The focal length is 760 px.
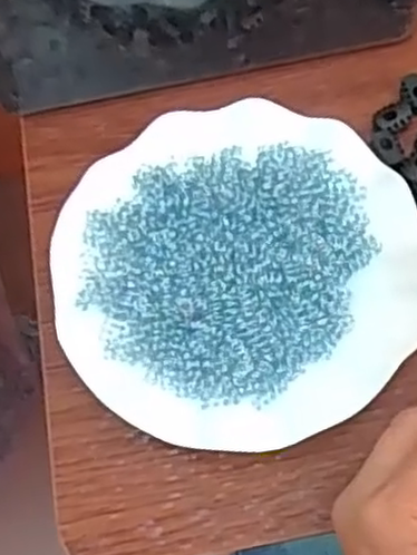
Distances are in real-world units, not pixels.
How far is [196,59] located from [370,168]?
0.402ft

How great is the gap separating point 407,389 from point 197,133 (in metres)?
0.177

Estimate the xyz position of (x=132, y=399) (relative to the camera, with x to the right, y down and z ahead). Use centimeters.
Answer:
(-3.6, 5.9, 37.0)

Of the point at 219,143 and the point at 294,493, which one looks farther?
the point at 219,143

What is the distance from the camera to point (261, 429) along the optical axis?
356mm

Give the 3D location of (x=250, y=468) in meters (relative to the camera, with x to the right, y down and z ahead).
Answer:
(0.021, 0.096, 0.375)

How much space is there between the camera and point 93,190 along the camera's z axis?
0.416 meters

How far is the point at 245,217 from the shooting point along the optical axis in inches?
15.56

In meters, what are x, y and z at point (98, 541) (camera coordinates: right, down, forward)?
(-0.054, 0.130, 0.374)

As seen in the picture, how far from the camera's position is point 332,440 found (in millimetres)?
378

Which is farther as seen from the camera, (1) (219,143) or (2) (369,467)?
(1) (219,143)

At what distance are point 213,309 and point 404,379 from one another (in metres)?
0.105

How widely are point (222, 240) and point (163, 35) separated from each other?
0.414 feet

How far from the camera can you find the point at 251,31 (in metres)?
0.426

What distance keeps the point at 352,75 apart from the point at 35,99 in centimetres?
18.3

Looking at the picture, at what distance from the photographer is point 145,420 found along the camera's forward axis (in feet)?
1.192

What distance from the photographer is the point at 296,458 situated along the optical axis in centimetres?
37.5

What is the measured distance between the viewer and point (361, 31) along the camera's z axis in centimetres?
43.3

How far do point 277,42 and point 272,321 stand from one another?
0.163m

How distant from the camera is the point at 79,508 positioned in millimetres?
379

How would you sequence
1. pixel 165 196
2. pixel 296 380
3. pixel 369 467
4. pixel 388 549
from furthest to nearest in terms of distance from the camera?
pixel 165 196 → pixel 296 380 → pixel 369 467 → pixel 388 549

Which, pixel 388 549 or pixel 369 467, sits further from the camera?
pixel 369 467

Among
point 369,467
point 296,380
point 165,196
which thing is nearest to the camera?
point 369,467
